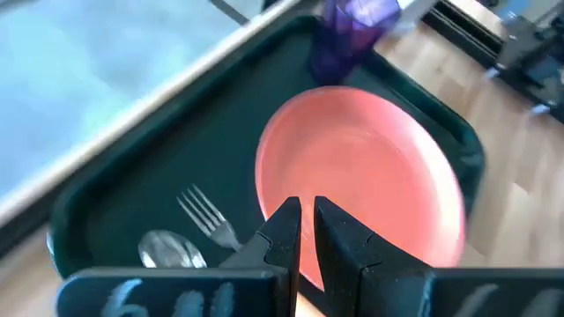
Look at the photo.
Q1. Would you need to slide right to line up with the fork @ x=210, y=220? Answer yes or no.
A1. No

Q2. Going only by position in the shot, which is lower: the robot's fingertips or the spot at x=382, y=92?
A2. The robot's fingertips

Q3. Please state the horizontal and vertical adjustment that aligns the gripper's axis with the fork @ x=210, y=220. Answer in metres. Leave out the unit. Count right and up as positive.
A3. -0.085, -0.099

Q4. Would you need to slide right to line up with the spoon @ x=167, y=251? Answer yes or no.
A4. No

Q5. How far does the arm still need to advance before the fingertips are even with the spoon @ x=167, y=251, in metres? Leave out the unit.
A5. 0.114

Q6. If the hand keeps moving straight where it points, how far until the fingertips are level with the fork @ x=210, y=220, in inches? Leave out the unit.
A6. 6.0

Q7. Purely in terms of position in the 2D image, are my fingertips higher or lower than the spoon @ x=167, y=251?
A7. Higher

